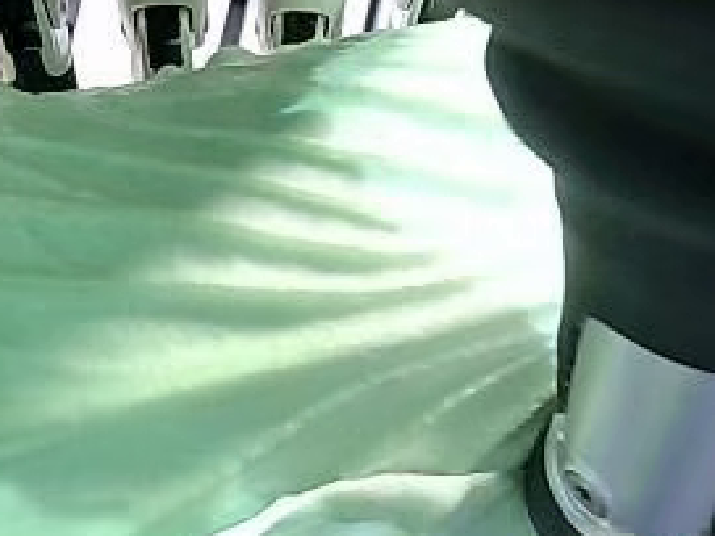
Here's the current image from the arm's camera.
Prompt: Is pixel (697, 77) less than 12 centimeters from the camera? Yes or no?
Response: Yes

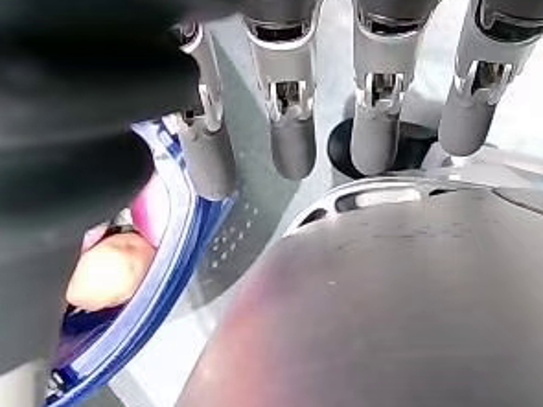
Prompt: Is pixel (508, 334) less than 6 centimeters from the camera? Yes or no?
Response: No

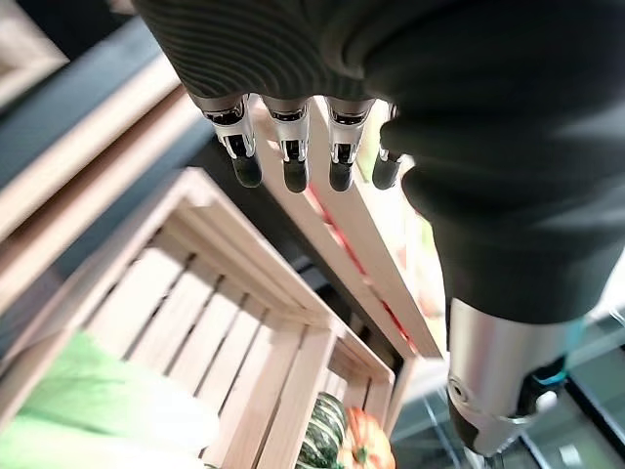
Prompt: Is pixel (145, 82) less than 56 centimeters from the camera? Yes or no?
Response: Yes

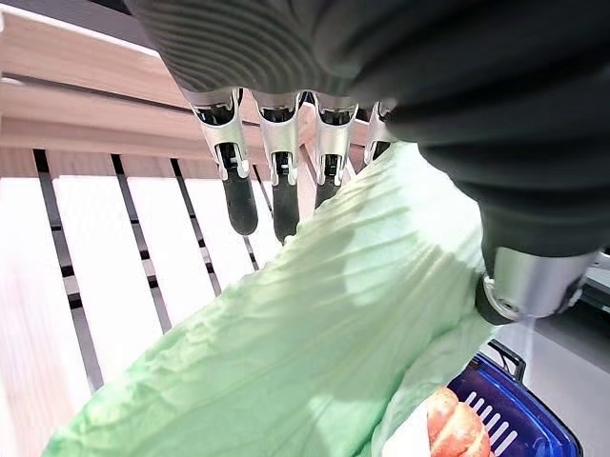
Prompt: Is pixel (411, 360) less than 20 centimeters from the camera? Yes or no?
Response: Yes

